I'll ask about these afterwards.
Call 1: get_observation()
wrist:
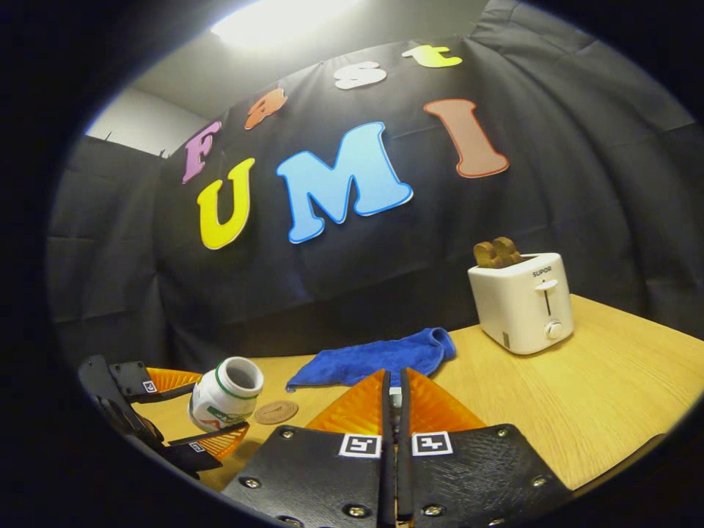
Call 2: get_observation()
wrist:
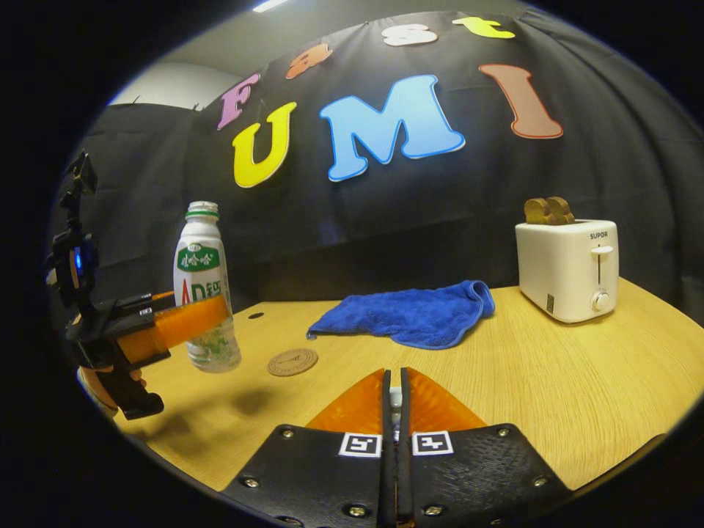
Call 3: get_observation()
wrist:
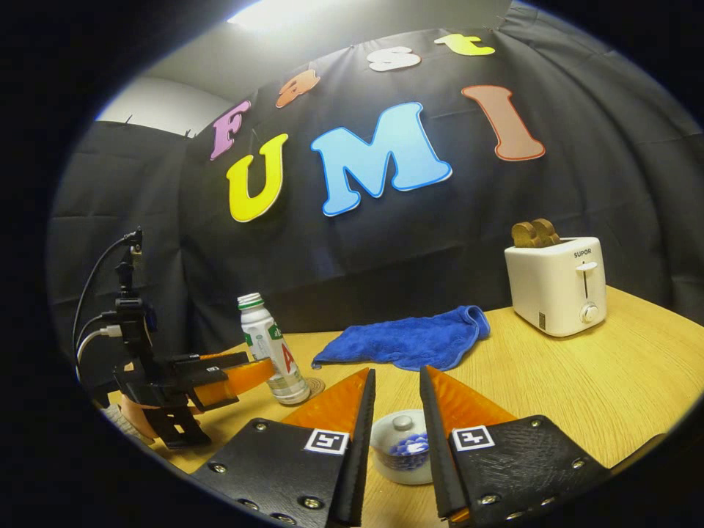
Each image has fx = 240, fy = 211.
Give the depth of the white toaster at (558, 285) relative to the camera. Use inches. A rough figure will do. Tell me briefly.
Depth: 9 inches.

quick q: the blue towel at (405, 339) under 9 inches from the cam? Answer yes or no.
No.

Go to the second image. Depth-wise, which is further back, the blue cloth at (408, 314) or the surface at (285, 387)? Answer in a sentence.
That's the blue cloth at (408, 314).

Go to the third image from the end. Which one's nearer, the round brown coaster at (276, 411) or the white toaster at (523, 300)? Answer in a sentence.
The white toaster is the nearer one.

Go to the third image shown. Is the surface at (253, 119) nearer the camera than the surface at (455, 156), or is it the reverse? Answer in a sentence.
The surface at (455, 156) is nearer.

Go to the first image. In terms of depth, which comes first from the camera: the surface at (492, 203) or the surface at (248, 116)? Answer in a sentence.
The surface at (492, 203) is closer to the camera.

